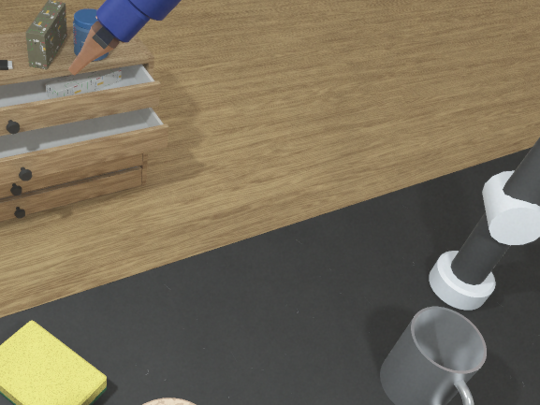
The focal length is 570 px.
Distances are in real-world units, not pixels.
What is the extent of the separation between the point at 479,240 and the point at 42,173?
3.143 ft

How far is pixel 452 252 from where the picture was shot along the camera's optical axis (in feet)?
2.481

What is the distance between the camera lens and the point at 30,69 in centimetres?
126.1

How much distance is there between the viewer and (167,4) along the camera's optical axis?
558 mm

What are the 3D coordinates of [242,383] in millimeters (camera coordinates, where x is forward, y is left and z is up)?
(597, 29, -191)

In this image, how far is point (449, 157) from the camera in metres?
2.105

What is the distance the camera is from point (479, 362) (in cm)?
57.3

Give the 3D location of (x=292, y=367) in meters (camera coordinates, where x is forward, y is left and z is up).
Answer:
(0.624, -0.024, -0.181)

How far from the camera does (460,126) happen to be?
227.0cm

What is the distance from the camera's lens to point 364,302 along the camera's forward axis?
0.711 metres

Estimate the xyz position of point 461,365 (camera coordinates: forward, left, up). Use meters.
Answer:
(0.617, -0.204, -0.174)

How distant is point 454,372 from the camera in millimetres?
552

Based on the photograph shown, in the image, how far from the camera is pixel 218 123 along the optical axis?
197.5 cm
